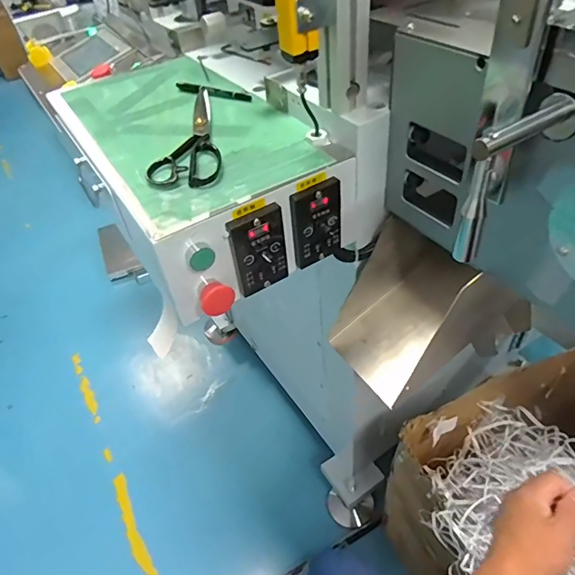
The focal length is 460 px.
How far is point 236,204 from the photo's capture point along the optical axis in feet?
1.571

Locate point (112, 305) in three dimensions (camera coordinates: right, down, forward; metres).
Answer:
(-0.679, 0.070, 1.777)

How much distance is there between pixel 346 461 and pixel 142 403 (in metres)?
0.723

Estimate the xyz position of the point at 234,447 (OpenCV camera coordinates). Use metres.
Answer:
(-0.163, 0.491, 1.410)

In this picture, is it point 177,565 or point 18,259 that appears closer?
point 177,565

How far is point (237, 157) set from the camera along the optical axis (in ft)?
1.787

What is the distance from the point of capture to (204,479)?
4.405 ft

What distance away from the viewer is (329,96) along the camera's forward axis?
0.527m

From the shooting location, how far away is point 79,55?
97.8cm

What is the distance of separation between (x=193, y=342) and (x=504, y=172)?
1344 millimetres

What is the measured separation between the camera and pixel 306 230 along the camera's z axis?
533 mm

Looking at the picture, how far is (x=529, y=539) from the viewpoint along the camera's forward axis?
0.435 m

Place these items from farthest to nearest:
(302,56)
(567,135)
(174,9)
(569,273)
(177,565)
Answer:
(177,565) > (174,9) > (302,56) > (569,273) > (567,135)

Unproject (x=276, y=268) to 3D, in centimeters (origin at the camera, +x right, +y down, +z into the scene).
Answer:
(-1.3, -2.2, 53.4)

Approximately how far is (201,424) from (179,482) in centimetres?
18.1

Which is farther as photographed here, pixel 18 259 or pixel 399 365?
pixel 18 259

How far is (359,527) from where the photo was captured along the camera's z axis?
1175 mm

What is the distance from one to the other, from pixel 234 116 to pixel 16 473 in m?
1.355

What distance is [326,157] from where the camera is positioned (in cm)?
52.0

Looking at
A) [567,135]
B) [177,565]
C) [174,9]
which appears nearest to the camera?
[567,135]

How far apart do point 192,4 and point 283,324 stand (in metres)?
0.658

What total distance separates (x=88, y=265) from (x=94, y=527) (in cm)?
106.5

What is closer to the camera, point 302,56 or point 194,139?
point 302,56
